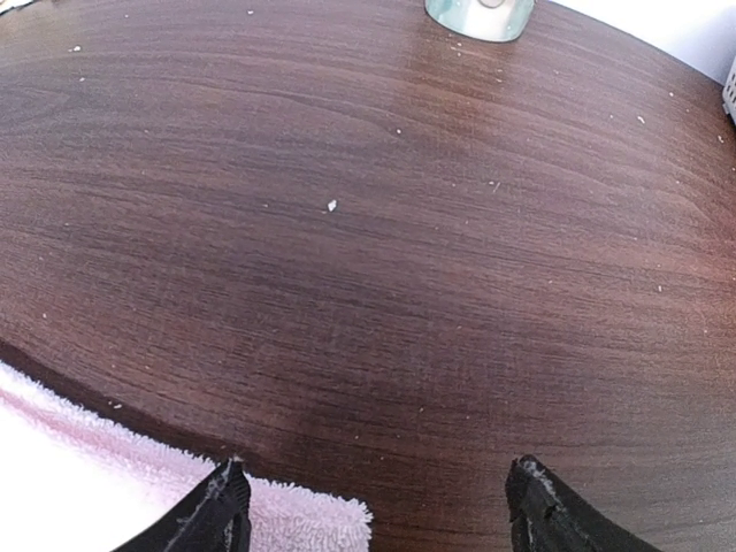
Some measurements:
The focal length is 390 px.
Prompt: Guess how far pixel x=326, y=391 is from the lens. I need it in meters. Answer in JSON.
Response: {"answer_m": 0.123}

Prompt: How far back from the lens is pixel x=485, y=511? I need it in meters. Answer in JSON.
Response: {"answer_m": 0.110}

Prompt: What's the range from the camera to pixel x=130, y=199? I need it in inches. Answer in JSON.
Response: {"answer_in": 5.8}

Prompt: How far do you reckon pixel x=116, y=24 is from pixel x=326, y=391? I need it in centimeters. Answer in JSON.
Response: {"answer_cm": 30.6}

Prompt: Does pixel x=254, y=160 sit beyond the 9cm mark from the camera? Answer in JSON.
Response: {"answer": true}

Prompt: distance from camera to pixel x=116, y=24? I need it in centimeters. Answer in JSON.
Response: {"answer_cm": 21.2}

